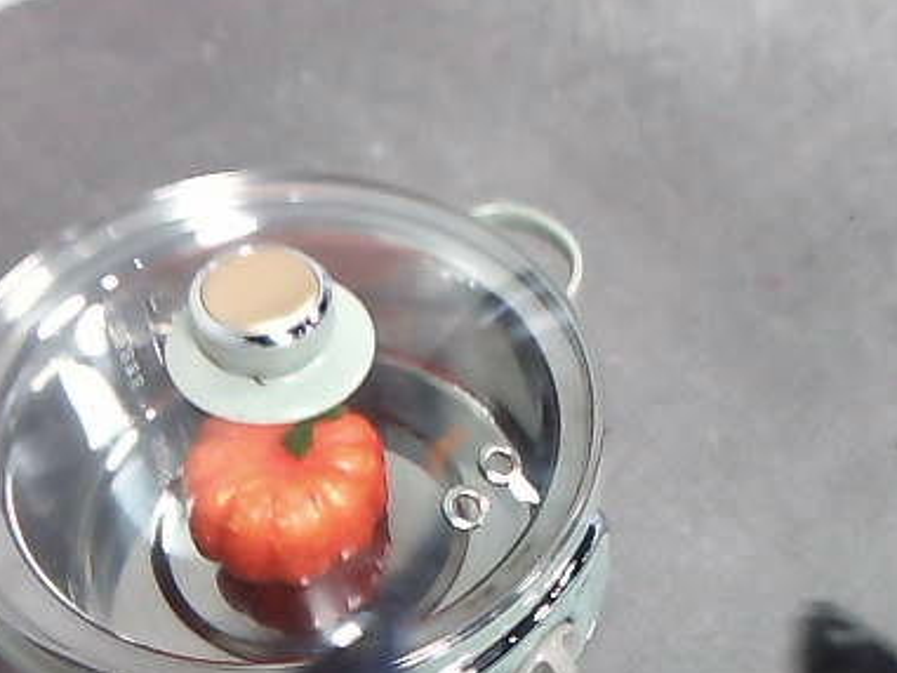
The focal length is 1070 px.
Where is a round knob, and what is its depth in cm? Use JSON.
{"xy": [260, 300], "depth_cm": 36.1}
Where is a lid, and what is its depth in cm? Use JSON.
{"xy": [269, 412], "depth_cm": 36.9}
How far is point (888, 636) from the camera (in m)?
0.523
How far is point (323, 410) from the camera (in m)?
0.372
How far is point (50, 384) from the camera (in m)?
0.417
